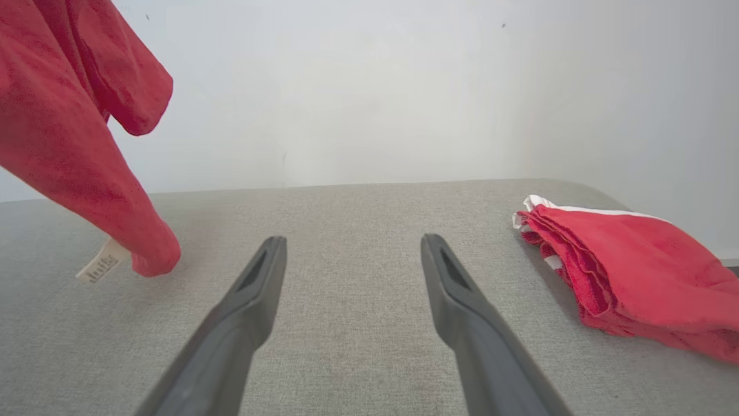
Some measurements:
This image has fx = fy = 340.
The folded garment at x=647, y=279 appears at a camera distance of 224 millimeters.
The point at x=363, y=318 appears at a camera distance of 247 millimeters.
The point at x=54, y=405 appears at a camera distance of 193 millimeters.
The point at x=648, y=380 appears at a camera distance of 198 millimeters.
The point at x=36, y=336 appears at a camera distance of 237 millimeters.
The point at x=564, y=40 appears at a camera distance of 554 millimeters.
